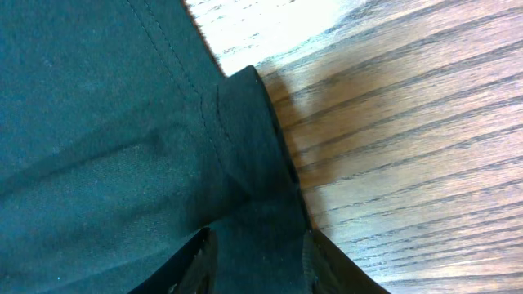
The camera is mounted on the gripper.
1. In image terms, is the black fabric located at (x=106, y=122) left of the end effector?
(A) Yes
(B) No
A
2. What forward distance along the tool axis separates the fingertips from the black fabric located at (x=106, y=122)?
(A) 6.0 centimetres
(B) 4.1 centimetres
B
